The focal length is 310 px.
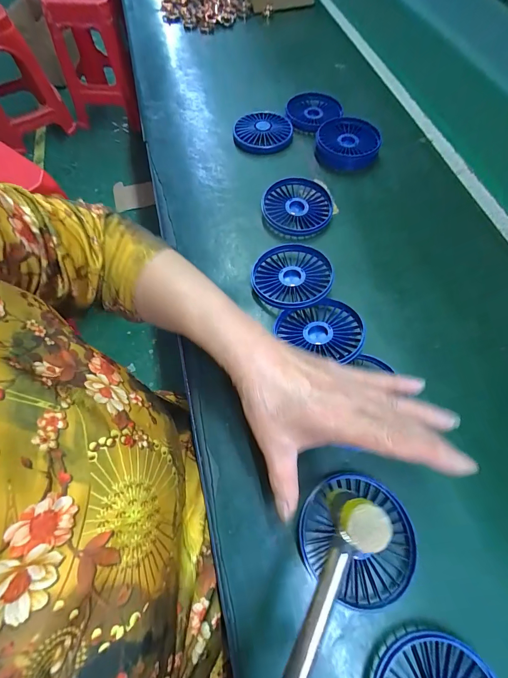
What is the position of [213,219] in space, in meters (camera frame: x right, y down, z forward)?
(-0.051, -0.152, 0.398)

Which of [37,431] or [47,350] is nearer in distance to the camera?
[37,431]

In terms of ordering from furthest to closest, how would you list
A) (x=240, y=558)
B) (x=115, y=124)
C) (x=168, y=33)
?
1. (x=115, y=124)
2. (x=168, y=33)
3. (x=240, y=558)

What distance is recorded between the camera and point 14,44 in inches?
40.13

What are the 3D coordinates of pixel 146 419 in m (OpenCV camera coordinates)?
(-0.071, 0.053, 0.205)

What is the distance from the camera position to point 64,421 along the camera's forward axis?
0.16 m

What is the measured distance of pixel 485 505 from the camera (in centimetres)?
26.1

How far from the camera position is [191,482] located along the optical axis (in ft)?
0.91

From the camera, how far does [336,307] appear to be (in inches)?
12.94

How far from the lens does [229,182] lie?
0.43m

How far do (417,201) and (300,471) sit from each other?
15.26 inches

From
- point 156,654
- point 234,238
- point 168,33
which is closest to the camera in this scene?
point 156,654

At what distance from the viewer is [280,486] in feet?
0.72

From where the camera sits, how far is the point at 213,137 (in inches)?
18.35

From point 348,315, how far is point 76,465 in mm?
263

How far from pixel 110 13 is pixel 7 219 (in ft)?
4.16

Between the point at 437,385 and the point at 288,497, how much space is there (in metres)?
0.19

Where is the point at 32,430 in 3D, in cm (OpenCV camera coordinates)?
(-10.6, 4.4, 14.9)

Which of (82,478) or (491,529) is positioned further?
(491,529)

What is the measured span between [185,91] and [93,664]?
0.69 meters

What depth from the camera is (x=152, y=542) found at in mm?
173

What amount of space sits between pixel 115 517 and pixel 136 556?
25mm

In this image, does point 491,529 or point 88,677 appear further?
point 491,529
